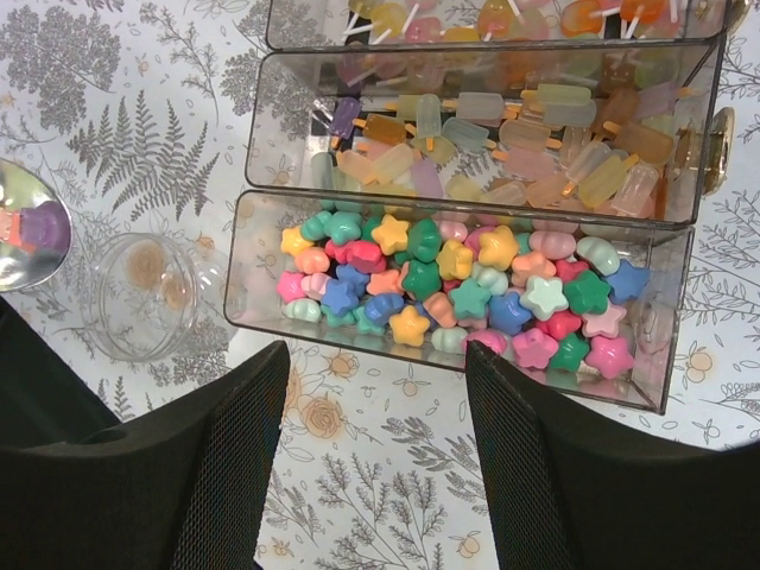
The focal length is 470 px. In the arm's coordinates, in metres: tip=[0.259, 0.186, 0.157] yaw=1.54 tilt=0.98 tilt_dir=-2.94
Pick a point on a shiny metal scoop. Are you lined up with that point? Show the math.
Shiny metal scoop: pixel (36, 220)
Where the gripper would land, going straight down: (447, 338)
Gap right in the image ~ -0.134 m
Gap up in the image ~ 0.047 m
Image right, in the arm's axes = (cos(yaw), sin(yaw)) = (cos(1.54), sin(1.54)) = (0.031, 1.000)
Image up, in the arm's axes = (-sin(yaw), cos(yaw)) = (-1.000, 0.031)
Move = gap right * image right + gap up * image up = -0.134 * (0.031, 1.000) + 0.047 * (-1.000, 0.031) = (-0.051, -0.133) m
Goal = tip + move = (0.259, 0.186) + (-0.051, -0.133) = (0.208, 0.053) m
Distance to move = sqrt((-0.051)**2 + (-0.133)**2) = 0.142 m
Lined up (within 0.02 m)? 0.142 >= 0.02, so no
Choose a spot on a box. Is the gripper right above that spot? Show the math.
Box: pixel (265, 214)
Where the gripper would land, going straight down: (447, 338)
Gap right in the image ~ -0.110 m
Gap up in the image ~ 0.076 m
Image right, in the arm's axes = (cos(yaw), sin(yaw)) = (cos(1.54), sin(1.54)) = (0.031, 1.000)
Image up, in the arm's axes = (-sin(yaw), cos(yaw)) = (-1.000, 0.031)
Move = gap right * image right + gap up * image up = -0.110 * (0.031, 1.000) + 0.076 * (-1.000, 0.031) = (-0.079, -0.108) m
Goal = tip + move = (0.259, 0.186) + (-0.079, -0.108) = (0.180, 0.078) m
Distance to move = sqrt((-0.079)**2 + (-0.108)**2) = 0.134 m
Lined up (within 0.02 m)? 0.134 >= 0.02, so no
